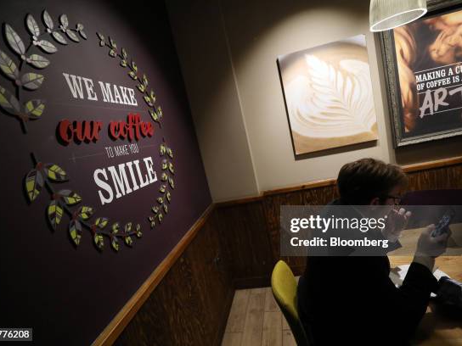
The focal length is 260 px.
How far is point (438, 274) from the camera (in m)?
1.07
